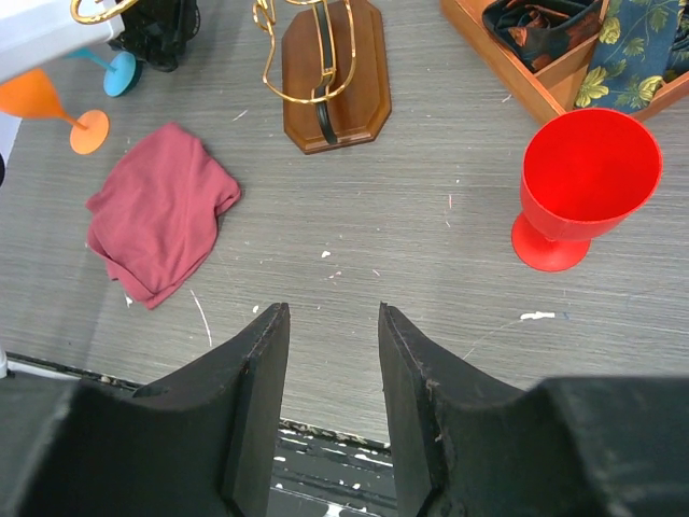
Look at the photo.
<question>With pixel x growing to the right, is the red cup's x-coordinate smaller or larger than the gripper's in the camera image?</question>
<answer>larger</answer>
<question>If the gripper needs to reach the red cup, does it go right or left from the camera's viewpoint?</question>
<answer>right</answer>
